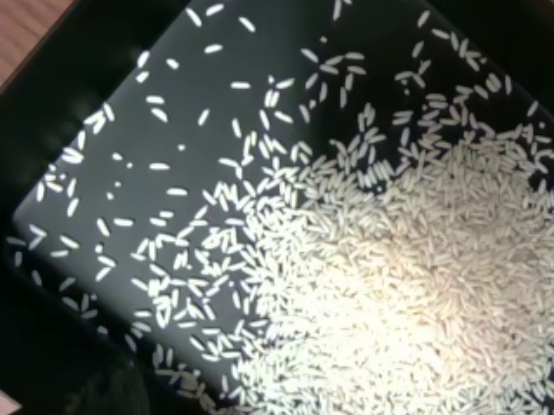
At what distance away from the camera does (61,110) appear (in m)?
0.200

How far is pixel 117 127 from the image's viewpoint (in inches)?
8.28

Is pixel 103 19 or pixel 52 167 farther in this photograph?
pixel 52 167

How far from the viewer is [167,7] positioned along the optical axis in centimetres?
19.9

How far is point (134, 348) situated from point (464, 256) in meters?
0.125

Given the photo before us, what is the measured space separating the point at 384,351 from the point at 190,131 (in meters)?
0.106

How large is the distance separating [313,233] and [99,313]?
83 millimetres

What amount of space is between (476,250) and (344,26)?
0.094 metres

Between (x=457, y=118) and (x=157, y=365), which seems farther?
(x=157, y=365)

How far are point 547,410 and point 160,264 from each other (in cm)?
15.5

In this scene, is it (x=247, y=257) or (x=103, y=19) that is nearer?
(x=103, y=19)

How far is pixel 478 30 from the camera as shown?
18.9cm

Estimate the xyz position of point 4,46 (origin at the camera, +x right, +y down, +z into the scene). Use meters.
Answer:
(-0.093, -0.057, 0.214)

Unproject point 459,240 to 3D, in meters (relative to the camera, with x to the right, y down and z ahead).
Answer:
(0.067, 0.012, 0.199)

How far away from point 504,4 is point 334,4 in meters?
0.059

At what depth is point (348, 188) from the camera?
0.202m

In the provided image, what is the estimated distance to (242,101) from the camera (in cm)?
20.4

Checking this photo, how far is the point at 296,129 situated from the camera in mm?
202

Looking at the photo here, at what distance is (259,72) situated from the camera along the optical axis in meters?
0.202

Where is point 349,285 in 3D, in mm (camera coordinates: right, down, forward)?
(27, 28, 205)

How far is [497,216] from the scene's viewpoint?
197 millimetres
